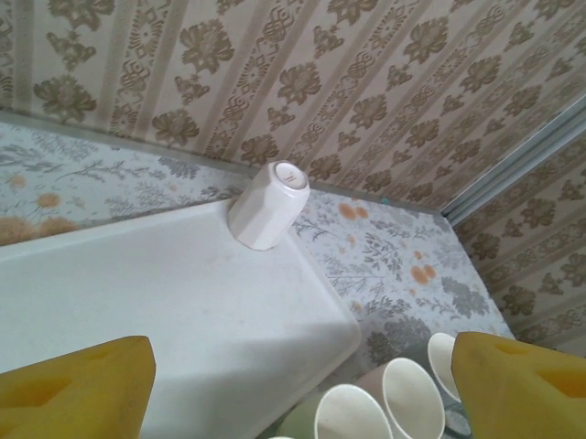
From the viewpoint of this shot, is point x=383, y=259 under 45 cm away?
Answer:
no
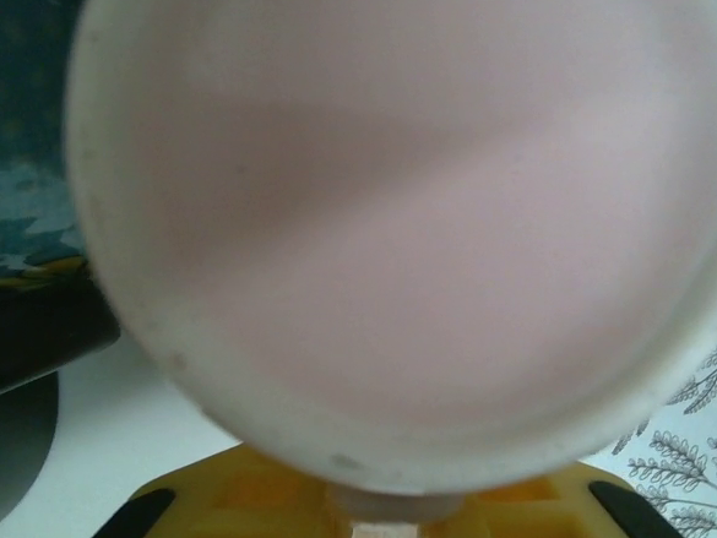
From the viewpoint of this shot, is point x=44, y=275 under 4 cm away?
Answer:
no
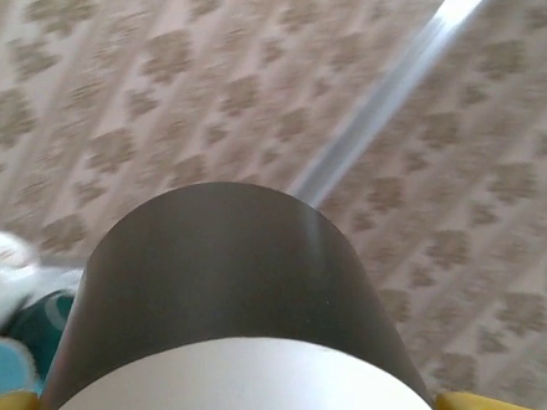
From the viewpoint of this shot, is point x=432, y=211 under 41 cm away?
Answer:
no
